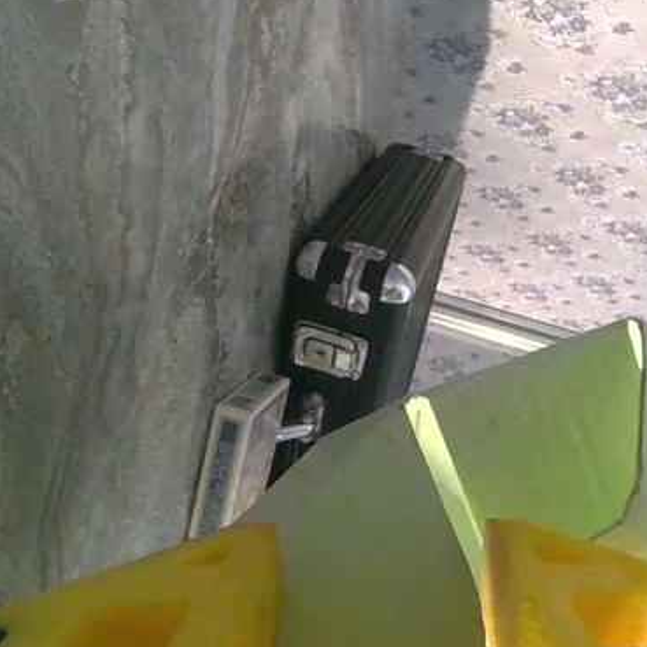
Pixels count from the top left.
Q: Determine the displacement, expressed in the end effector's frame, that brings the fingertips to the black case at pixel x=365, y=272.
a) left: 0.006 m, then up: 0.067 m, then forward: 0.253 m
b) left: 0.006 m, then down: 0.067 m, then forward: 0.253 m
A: b
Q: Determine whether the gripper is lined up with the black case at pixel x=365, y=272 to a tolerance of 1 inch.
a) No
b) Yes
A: a
